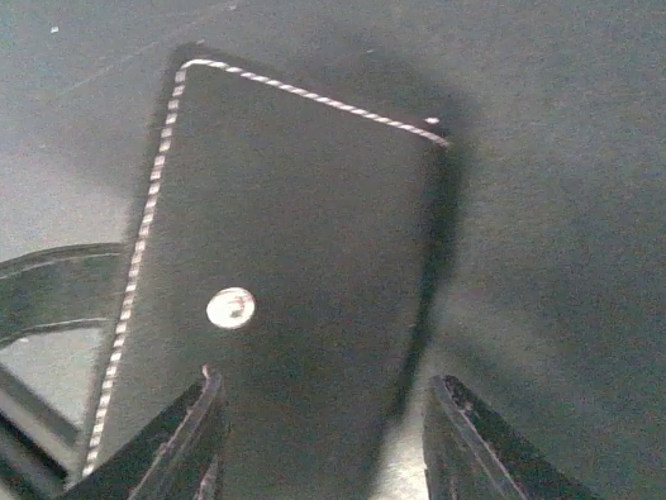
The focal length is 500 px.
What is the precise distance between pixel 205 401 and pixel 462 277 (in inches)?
3.19

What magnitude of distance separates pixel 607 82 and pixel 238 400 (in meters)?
0.119

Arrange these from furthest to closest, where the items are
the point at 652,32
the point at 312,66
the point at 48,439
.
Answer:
the point at 48,439
the point at 312,66
the point at 652,32

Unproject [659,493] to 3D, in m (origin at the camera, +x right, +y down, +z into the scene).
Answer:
(0.076, 0.056, 0.120)

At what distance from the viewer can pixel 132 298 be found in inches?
3.91

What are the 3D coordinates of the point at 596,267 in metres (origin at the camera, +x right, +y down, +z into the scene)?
(0.065, 0.004, 0.125)

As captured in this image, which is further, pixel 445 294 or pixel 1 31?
pixel 1 31

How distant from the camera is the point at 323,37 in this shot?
154mm

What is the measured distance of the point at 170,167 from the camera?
0.325 ft

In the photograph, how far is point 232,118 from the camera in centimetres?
10.3

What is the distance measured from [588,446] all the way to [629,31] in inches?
4.08

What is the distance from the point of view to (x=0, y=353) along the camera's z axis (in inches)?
7.98

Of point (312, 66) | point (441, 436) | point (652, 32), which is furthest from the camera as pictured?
point (312, 66)

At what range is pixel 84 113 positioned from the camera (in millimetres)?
190

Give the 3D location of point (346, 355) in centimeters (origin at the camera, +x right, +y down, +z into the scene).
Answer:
(0.3, 2.5, 12.1)

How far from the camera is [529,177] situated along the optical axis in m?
0.131

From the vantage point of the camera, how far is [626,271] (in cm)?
12.3

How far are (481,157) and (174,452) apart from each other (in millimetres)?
107

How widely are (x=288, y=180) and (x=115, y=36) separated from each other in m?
0.126

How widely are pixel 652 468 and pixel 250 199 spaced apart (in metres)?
0.112

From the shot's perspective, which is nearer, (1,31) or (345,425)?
(345,425)

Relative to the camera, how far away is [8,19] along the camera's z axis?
0.209 meters
